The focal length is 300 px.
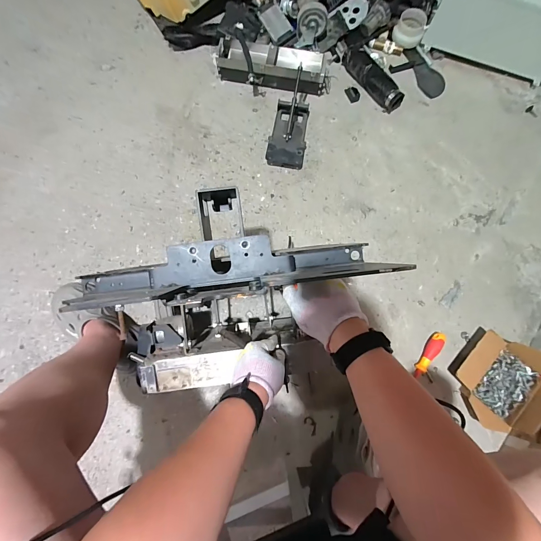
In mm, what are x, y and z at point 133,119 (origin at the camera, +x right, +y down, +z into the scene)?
(-432, -477, 947)

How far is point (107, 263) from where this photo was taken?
2.711ft

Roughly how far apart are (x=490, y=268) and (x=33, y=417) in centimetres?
102.7

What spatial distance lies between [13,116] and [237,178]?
745 millimetres

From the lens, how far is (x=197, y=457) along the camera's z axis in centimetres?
29.6

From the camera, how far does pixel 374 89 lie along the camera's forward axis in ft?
3.057

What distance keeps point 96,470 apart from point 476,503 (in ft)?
2.558

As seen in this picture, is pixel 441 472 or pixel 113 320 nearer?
pixel 441 472

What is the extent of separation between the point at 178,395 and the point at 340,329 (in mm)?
541

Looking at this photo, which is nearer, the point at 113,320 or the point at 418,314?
the point at 113,320

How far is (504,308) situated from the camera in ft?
2.653

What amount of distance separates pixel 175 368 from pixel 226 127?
749mm

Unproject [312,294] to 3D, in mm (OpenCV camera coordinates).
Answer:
(55, 32, 395)

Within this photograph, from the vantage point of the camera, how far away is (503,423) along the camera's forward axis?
69.5 cm

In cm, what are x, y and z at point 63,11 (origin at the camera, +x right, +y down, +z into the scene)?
(-73.9, -92.5, 106.9)

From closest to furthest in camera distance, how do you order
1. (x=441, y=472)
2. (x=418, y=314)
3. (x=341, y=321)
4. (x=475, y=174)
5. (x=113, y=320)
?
(x=441, y=472)
(x=341, y=321)
(x=113, y=320)
(x=418, y=314)
(x=475, y=174)

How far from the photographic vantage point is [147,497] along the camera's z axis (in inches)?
10.09

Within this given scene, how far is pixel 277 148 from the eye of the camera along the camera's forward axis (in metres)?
0.877

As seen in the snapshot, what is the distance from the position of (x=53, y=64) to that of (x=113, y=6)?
300 millimetres

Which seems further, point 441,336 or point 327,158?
point 327,158

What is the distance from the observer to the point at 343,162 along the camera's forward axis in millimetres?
921

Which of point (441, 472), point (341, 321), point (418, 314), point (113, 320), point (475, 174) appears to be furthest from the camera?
point (475, 174)

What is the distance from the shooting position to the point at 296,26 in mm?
974
